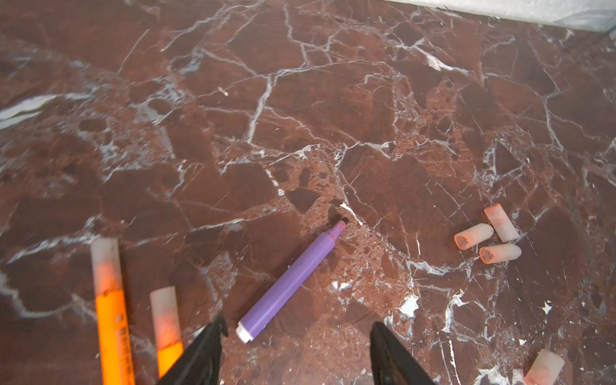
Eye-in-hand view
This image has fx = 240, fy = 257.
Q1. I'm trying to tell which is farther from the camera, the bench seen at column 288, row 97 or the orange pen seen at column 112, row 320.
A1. That would be the bench.

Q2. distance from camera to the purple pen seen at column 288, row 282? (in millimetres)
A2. Estimated at 183 millimetres.

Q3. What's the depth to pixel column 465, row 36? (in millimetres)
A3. Pixel column 465, row 36 sits about 374 millimetres away.

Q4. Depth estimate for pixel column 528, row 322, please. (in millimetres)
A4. Somewhere near 243 millimetres.

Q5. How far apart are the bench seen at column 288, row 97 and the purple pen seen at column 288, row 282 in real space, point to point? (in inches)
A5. Looks like 6.9 inches.

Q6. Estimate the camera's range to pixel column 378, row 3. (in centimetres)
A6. Pixel column 378, row 3 sits about 34.8 centimetres away.

